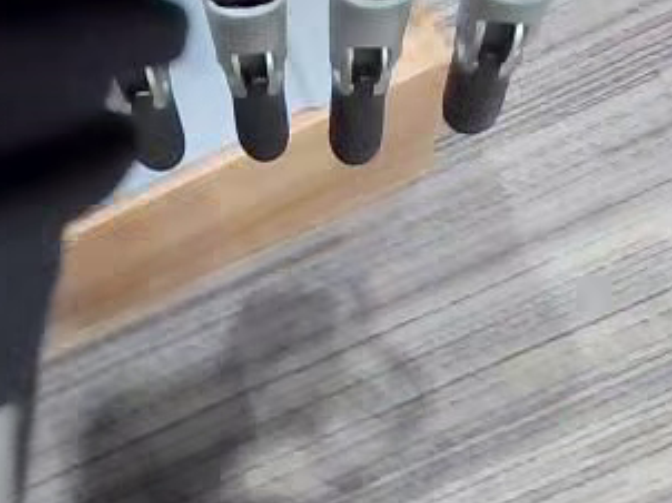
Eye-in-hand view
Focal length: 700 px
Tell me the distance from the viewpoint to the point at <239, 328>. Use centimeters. Close to 59.5cm.
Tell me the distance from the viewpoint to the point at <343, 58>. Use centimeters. Close to 14.9cm.
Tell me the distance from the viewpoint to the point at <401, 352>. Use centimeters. Close to 59.4cm.
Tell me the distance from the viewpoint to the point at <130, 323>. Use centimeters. Close to 59.1cm.
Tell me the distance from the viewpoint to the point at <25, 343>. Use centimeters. Close to 8.5cm.
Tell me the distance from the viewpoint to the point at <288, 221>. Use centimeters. Close to 57.5cm.
